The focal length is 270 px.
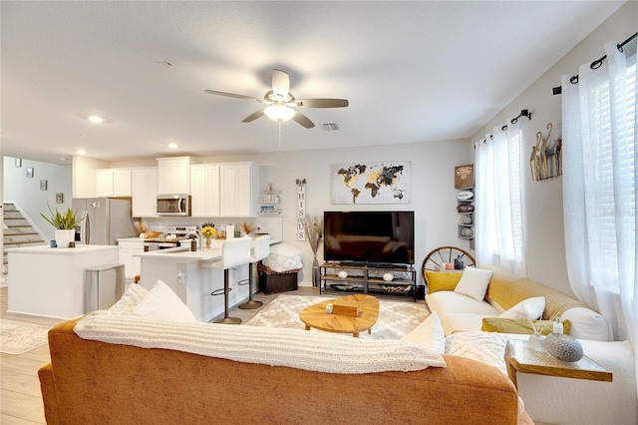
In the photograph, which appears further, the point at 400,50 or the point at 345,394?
the point at 400,50

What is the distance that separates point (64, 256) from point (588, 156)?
5.49 meters

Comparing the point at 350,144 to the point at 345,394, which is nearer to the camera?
the point at 345,394

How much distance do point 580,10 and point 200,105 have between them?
10.5 ft

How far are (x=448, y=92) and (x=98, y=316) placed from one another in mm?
3217

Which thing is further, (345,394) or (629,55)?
(629,55)

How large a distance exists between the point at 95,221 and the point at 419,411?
642cm

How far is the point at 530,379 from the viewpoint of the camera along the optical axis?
1.41 m

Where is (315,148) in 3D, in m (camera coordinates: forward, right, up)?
(5.05, -0.06, 1.19)

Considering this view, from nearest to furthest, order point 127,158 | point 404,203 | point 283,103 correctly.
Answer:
point 283,103
point 404,203
point 127,158

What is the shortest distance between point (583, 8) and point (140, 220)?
23.4 feet

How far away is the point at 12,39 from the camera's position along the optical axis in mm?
1889

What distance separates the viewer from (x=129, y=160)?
5957 millimetres

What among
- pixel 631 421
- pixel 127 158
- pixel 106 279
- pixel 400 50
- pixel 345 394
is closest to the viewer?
pixel 345 394

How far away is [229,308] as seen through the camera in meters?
3.90

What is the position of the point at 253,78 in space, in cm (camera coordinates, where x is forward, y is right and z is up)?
(241, -58, 119)

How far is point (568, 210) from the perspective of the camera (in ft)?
6.36

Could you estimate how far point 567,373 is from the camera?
1.22 metres

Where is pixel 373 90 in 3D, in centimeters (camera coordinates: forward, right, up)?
(269, 54, 121)

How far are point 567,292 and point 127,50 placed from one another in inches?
151

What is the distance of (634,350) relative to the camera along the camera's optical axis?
4.60 ft

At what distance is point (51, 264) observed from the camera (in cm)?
361

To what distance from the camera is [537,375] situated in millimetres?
1409
